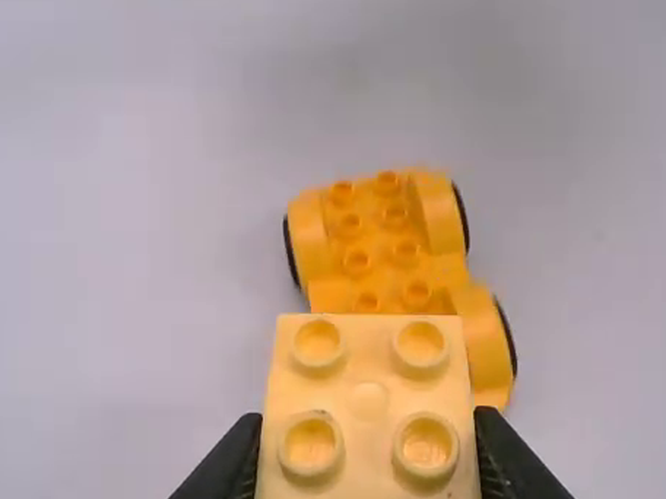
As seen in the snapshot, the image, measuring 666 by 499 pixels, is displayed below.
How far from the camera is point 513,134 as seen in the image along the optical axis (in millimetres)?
239

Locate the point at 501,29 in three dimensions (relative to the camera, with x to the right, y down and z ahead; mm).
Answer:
(86, -112, 283)

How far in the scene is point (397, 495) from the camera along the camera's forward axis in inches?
3.09

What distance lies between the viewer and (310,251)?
18.7 centimetres

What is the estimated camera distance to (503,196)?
22.1 centimetres

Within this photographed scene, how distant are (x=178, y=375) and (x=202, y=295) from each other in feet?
0.104

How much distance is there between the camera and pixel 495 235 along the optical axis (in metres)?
0.210

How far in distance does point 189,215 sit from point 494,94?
0.479 feet

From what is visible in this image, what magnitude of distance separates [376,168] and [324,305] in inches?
3.23

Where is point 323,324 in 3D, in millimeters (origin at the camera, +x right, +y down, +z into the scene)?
(-2, 13, 97)

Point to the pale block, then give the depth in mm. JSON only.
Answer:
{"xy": [370, 450], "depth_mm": 83}

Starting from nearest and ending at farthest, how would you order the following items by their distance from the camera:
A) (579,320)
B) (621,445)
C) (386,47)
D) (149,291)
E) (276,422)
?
1. (276,422)
2. (621,445)
3. (579,320)
4. (149,291)
5. (386,47)

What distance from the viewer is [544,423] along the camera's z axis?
6.62 inches

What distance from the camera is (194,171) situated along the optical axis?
0.838 ft

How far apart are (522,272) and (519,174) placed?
47mm

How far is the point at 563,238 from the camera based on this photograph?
0.205 meters

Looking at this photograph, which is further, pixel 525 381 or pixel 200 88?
pixel 200 88

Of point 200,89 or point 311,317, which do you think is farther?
point 200,89
